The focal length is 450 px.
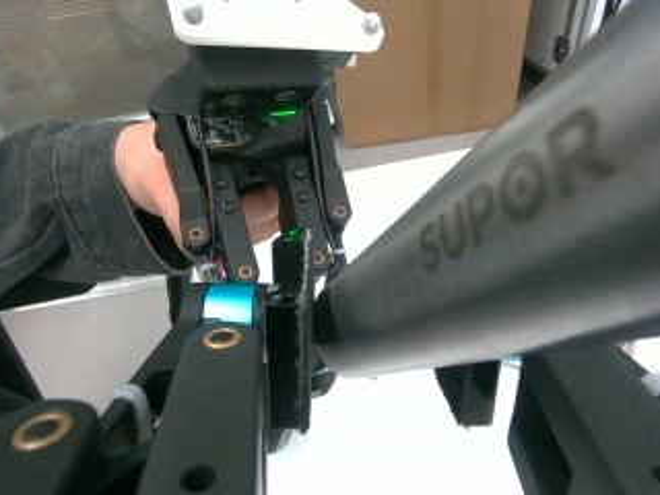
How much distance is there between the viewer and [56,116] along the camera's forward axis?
244.6 centimetres

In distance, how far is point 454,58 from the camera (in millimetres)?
1746

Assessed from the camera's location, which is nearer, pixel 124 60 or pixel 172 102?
pixel 172 102

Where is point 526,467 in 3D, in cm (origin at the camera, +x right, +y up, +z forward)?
(2.9, -3.3, 6.7)

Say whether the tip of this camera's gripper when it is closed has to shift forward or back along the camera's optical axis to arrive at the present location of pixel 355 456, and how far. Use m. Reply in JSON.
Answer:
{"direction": "forward", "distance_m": 0.172}

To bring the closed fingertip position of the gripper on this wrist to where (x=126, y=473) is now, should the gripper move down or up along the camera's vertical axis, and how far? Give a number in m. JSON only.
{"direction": "down", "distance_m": 0.021}

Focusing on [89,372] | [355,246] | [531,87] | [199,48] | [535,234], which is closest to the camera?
[535,234]

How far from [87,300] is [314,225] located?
1.44 metres

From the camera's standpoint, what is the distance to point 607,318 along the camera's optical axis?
4.3 centimetres

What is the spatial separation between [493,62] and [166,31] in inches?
63.61

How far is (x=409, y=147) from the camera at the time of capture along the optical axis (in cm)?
189.1

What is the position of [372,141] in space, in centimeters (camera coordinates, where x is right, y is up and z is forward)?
(18.0, 45.5, 192.7)

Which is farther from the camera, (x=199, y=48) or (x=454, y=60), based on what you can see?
(x=454, y=60)

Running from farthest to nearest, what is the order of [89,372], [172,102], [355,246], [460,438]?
[89,372], [355,246], [460,438], [172,102]

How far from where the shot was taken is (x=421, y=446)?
0.934 feet

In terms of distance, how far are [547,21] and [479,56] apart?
0.49 metres

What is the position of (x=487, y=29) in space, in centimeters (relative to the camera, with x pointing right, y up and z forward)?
(59.4, 82.1, 169.2)

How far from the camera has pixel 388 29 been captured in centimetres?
165.5

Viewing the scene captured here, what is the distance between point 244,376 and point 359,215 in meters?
0.43

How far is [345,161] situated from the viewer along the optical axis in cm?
185.3

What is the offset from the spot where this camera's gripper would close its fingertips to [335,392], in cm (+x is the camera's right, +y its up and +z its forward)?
(-0.3, -9.8, 21.0)

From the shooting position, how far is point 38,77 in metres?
2.31

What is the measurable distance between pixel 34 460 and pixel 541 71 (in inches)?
95.76

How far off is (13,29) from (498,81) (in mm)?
2310

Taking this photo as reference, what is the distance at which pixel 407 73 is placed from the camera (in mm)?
1761

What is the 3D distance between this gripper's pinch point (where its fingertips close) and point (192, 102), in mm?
111

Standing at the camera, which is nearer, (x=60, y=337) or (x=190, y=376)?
(x=190, y=376)
